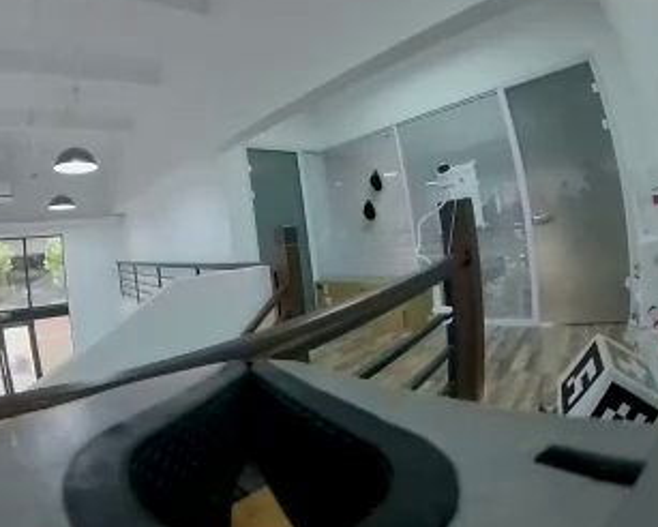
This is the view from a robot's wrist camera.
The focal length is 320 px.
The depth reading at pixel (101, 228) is 557 cm.
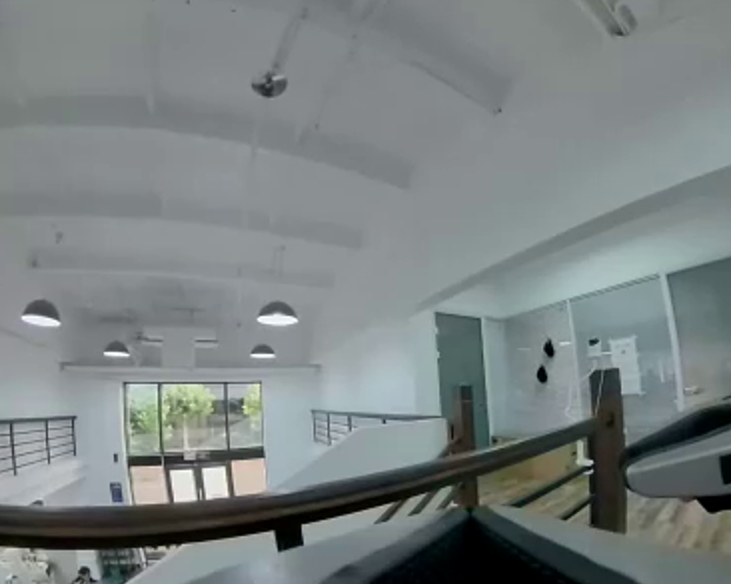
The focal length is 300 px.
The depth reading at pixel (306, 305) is 705 cm.
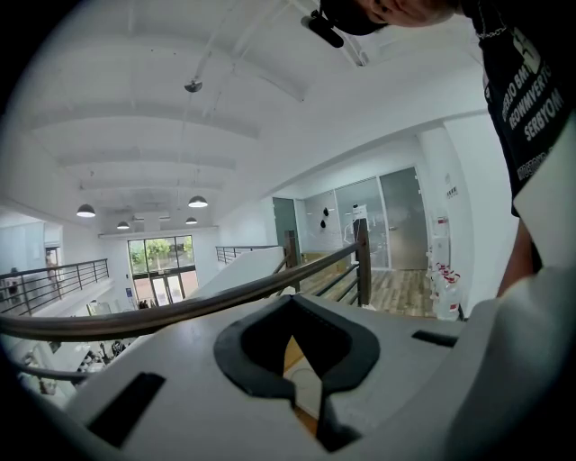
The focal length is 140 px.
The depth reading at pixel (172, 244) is 540 cm.
